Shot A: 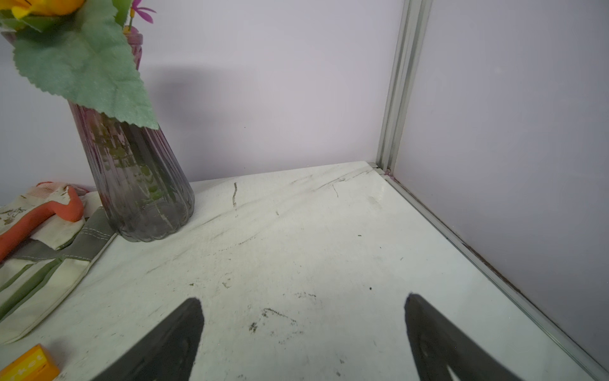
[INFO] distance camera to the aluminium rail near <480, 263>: 10.7 inches
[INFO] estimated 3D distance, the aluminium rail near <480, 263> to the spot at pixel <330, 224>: 7.6 inches
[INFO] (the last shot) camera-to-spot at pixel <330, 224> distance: 12.1 inches
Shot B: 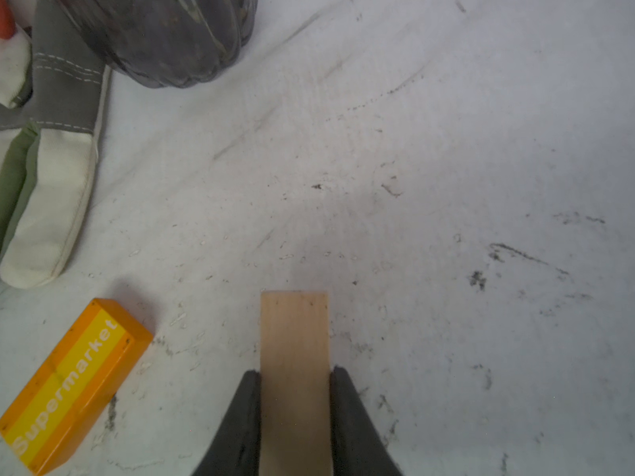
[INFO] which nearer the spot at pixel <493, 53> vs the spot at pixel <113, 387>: The spot at pixel <113, 387>
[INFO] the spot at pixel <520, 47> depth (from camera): 6.3 inches
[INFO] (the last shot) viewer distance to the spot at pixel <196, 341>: 4.7 inches
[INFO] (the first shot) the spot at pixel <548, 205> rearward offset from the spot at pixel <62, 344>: 2.0 inches
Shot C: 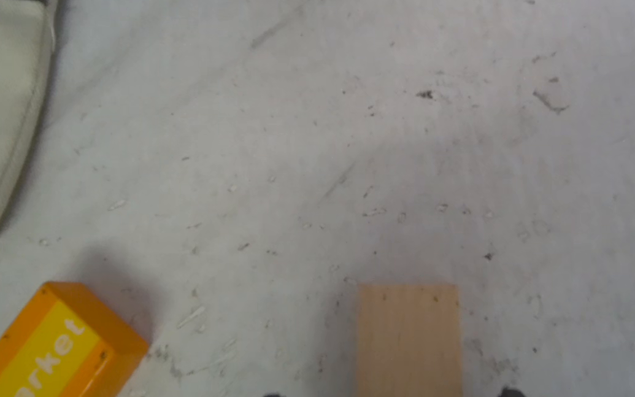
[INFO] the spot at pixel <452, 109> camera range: 4.7 inches
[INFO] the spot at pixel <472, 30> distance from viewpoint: 4.9 inches
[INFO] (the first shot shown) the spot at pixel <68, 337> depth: 7.5 inches
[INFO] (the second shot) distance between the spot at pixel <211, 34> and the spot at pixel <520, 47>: 6.8 inches
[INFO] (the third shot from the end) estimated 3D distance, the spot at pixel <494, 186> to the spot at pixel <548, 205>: 2.2 inches
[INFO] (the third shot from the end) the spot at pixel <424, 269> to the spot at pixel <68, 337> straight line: 14.0 inches
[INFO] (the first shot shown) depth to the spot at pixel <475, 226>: 12.6 inches
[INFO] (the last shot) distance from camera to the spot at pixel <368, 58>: 5.1 inches
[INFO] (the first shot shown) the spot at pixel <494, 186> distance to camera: 11.4 inches
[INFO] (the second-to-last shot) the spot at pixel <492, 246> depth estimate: 5.3 inches
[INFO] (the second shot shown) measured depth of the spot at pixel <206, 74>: 5.8 inches
